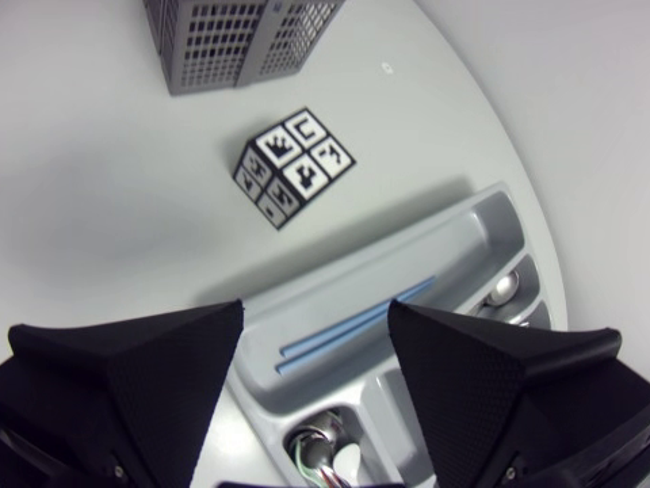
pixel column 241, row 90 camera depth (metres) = 0.266
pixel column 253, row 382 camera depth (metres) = 0.207
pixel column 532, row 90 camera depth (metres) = 0.428
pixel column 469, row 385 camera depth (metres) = 0.060
